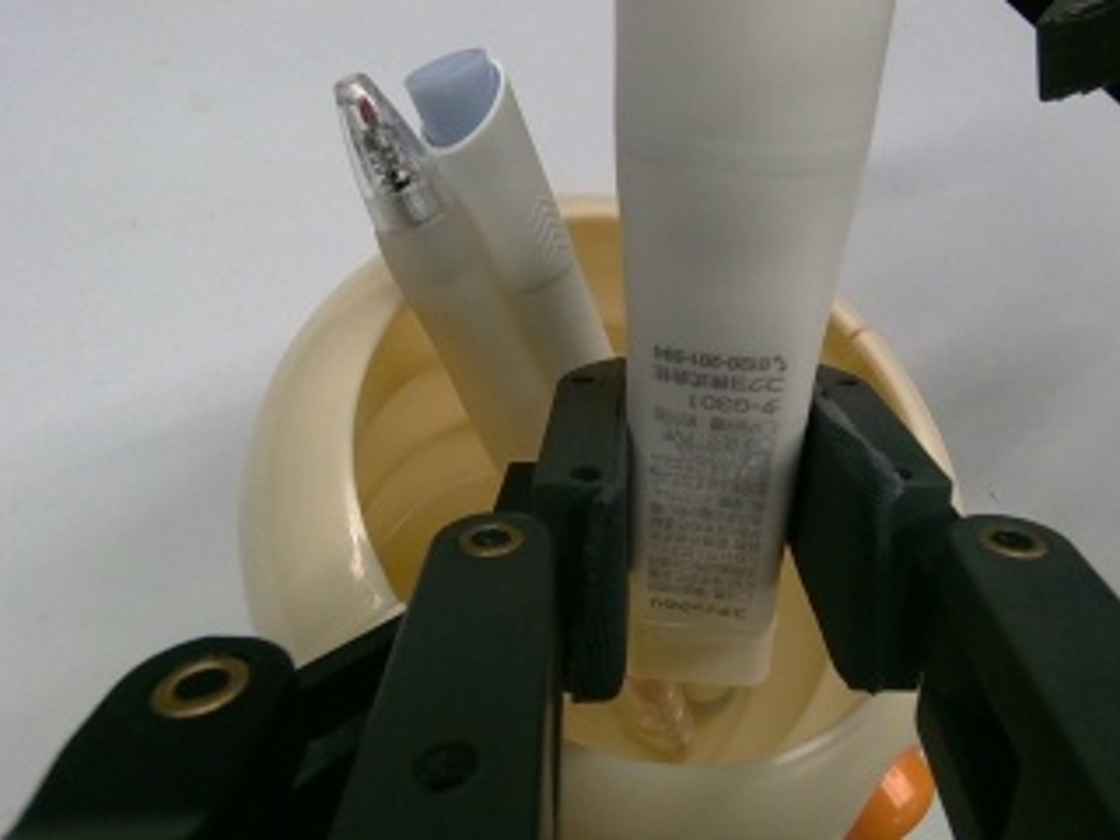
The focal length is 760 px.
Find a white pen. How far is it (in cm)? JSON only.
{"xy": [428, 239], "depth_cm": 8.9}
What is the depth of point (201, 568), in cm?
16.4
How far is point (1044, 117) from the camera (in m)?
0.380
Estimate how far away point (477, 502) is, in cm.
18.5
